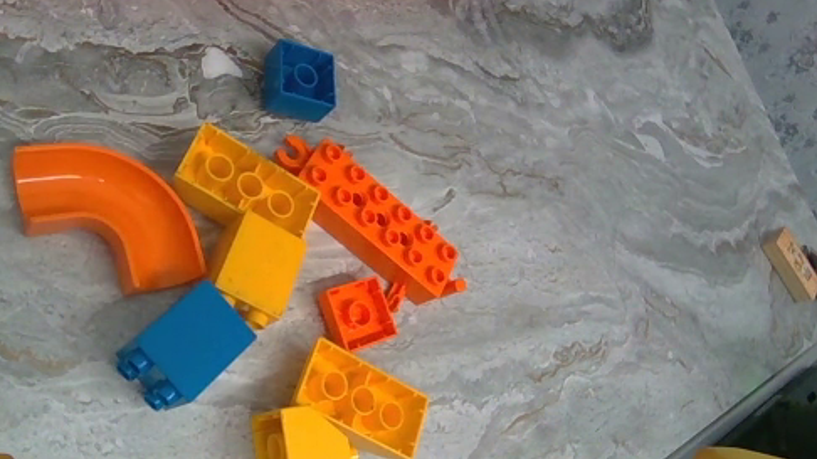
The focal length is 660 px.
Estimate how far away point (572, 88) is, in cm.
49.0
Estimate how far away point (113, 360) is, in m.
0.27
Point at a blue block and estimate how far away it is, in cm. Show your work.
Position in the image: (177, 357)
Endpoints: (143, 386), (231, 308)
Size in the image = sqrt((231 - 143)^2 + (386 - 308)^2) = 118 px
Actual size: about 4.5 cm
Distance = focal length * actual size / size in the image = 660 * 4.5 / 118 = 25.2 cm
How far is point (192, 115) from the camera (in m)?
0.32
